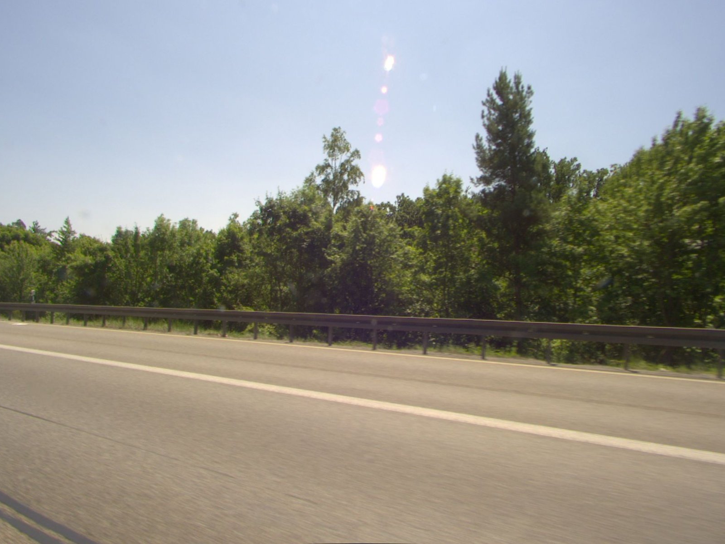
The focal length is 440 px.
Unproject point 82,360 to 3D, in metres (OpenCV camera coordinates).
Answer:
(-5.52, 1.67, 8.69)

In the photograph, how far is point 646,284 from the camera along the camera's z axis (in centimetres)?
1403

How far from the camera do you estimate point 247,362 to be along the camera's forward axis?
8.45m

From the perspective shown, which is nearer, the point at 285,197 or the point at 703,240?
the point at 703,240

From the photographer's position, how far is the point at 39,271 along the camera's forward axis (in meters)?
36.8

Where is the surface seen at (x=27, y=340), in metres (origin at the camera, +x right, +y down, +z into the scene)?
(-8.97, 1.75, 11.81)

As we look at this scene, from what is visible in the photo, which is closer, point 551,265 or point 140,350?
point 140,350

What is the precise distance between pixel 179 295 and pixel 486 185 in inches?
752

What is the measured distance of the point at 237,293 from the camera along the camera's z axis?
24.3 meters

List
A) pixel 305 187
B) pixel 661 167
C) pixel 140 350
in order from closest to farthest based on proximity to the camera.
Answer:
pixel 140 350, pixel 661 167, pixel 305 187

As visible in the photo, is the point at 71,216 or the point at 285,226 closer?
the point at 285,226

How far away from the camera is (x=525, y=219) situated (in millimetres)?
17442

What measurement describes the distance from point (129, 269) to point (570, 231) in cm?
2344

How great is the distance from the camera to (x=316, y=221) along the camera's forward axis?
21977 mm

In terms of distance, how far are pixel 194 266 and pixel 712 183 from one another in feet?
80.6

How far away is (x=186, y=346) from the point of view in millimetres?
10715

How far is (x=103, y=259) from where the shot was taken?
977 inches

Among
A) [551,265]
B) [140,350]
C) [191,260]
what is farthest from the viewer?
[191,260]

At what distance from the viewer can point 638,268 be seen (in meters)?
13.7

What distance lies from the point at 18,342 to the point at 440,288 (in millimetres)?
13916

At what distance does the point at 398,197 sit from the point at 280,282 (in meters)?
32.1

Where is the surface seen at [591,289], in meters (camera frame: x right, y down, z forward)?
(8.47, 0.62, 16.53)

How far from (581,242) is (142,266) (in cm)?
2309
